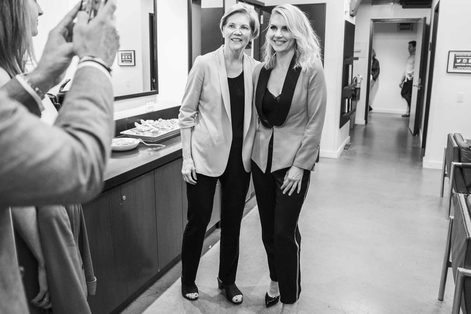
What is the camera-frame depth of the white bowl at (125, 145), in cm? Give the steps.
Edge pixels: (111, 144), (139, 143)
Actual size across the view ≈ 18.4 cm
Apparent size = √((139 − 111)² + (144 − 143)²) = 28 px
Focal length ≈ 420 px
Distance from the camera = focal length × actual size ÷ apparent size = 420 × 18.4 ÷ 28 = 276.0 cm
